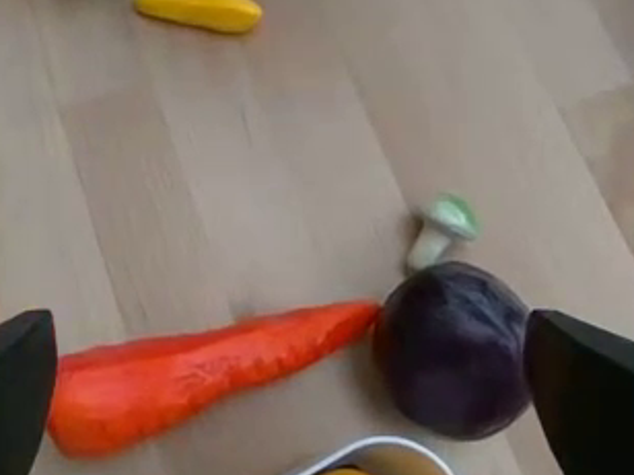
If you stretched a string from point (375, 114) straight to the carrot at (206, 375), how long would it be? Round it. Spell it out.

Fifteen centimetres

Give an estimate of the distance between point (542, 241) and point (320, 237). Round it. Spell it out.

Eleven centimetres

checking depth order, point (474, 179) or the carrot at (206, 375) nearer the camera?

The carrot at (206, 375)

